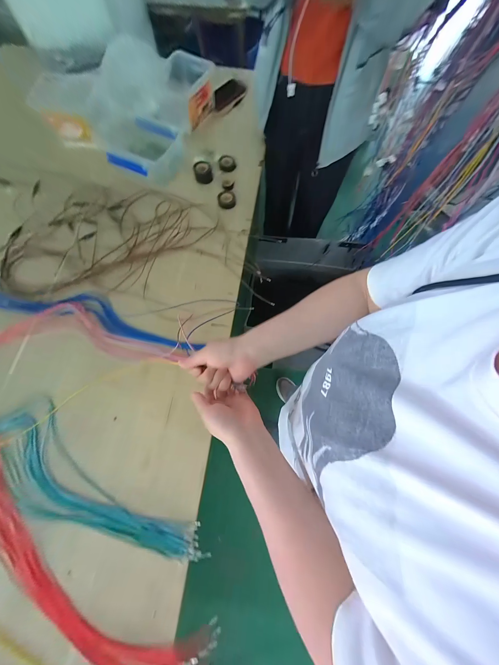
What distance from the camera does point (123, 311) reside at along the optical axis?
23.92 inches

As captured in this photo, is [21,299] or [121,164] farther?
[121,164]

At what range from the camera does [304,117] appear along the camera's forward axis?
0.640 meters

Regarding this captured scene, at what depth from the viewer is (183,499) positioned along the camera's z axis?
488mm

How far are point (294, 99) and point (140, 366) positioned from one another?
0.766m

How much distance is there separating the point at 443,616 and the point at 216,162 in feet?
3.174

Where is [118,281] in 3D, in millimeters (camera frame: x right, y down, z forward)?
(-361, -141, 622)

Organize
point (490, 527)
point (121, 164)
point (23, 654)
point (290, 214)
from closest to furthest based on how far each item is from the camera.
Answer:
point (490, 527), point (23, 654), point (121, 164), point (290, 214)

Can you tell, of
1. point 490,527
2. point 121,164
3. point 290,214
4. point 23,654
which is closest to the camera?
point 490,527

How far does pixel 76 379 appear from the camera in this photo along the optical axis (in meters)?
0.538

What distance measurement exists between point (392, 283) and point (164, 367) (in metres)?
0.507

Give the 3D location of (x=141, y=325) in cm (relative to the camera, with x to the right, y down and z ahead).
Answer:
(-28.7, -1.9, 59.7)

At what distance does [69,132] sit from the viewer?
725 millimetres

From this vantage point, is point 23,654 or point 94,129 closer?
point 23,654

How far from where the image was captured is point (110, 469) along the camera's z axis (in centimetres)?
50.2

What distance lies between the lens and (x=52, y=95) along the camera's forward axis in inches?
27.01

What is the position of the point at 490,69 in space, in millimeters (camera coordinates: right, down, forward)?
(508, -554, 475)

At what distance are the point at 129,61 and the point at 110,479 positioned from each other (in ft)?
4.110

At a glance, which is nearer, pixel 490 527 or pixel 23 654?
pixel 490 527

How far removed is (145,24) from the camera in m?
1.082

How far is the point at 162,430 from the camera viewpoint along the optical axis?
0.534m

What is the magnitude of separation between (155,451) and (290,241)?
87.9 cm

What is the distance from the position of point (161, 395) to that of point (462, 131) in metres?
1.033
